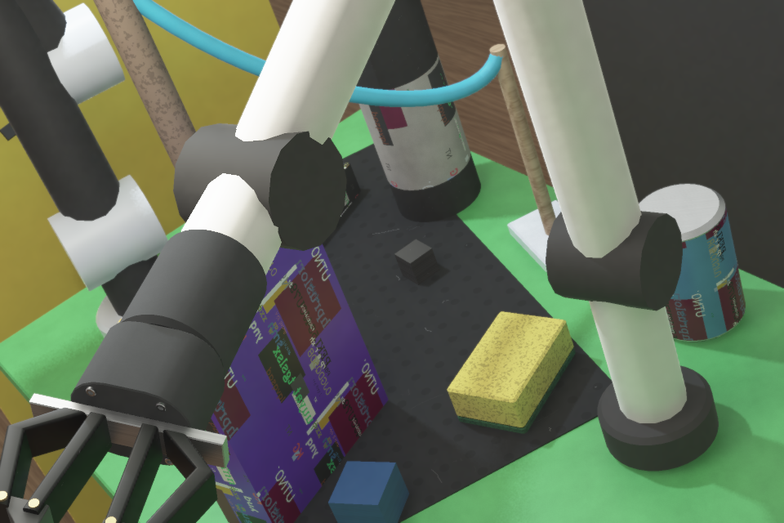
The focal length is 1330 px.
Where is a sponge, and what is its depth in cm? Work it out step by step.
Position in the image: (512, 372)
Edges: (478, 424), (544, 317)
Apparent size = sqrt((544 - 478)^2 + (424 - 317)^2) = 126 px
True size: about 10.5 cm
Depth = focal length * true size / apparent size = 1330 * 10.5 / 126 = 110.8 cm
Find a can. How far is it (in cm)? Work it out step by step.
Position in the image: (705, 263)
Edges: (677, 185), (716, 337)
Apparent size = sqrt((716 - 677)^2 + (337 - 185)^2) = 157 px
True size: about 12.5 cm
Depth = focal length * true size / apparent size = 1330 * 12.5 / 157 = 105.9 cm
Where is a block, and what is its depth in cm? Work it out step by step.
Position in the image: (369, 493)
Edges: (333, 491), (408, 491)
Apparent size = 408 - 333 = 75 px
True size: about 6.0 cm
Depth = focal length * true size / apparent size = 1330 * 6.0 / 75 = 106.4 cm
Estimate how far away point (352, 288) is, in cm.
128.3
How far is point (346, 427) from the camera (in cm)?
109.4
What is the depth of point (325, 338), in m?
1.06
